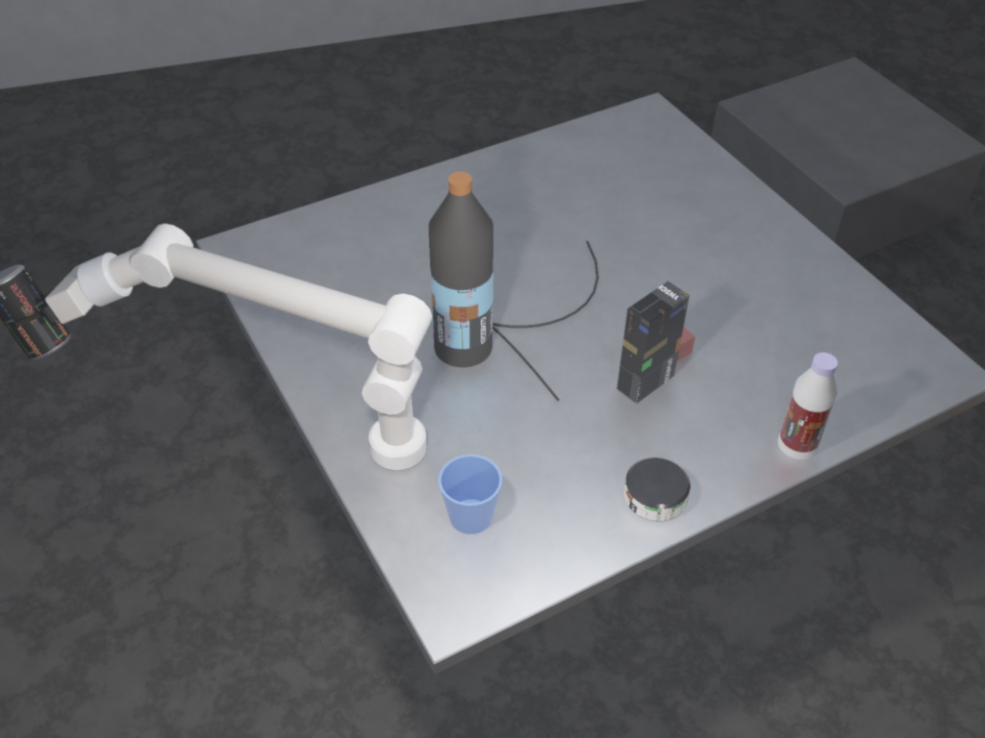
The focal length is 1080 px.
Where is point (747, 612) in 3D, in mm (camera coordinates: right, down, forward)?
(491, 469, 2082)

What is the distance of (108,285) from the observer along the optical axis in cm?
145.7

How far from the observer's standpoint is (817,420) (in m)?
1.424

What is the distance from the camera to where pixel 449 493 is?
139.8 centimetres

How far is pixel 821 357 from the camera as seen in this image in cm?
138.4

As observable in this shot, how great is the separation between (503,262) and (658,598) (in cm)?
77.1

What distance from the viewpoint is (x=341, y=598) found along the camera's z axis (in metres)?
2.098

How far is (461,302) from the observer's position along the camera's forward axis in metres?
1.501

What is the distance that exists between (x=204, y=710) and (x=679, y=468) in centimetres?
103.7

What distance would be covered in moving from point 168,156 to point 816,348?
209.4 centimetres

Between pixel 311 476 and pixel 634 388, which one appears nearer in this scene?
pixel 634 388

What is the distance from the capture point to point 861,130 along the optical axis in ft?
9.203

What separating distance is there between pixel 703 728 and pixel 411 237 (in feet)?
3.300

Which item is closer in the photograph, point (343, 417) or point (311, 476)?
point (343, 417)

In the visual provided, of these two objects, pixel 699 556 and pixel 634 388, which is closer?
pixel 634 388

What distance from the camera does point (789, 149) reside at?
108.09 inches

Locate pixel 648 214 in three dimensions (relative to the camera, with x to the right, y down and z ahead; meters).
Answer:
(0.266, -0.263, 1.844)
